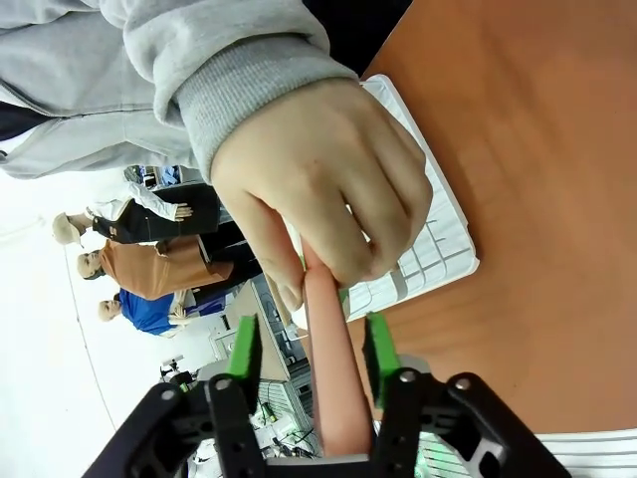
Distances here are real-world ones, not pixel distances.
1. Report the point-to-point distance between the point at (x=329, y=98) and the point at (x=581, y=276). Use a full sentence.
Measured in 3D, the distance from the point at (x=329, y=98) to the point at (x=581, y=276) is 32 centimeters.
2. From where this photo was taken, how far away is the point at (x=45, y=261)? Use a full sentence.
The depth of the point at (x=45, y=261) is 462 centimeters.
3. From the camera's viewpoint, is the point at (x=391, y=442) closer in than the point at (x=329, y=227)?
Yes.
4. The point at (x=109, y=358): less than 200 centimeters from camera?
No.
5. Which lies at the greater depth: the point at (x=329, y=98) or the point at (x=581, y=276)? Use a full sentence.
Comparing how far the point at (x=329, y=98) and the point at (x=581, y=276) are from the camera, the farther is the point at (x=581, y=276).
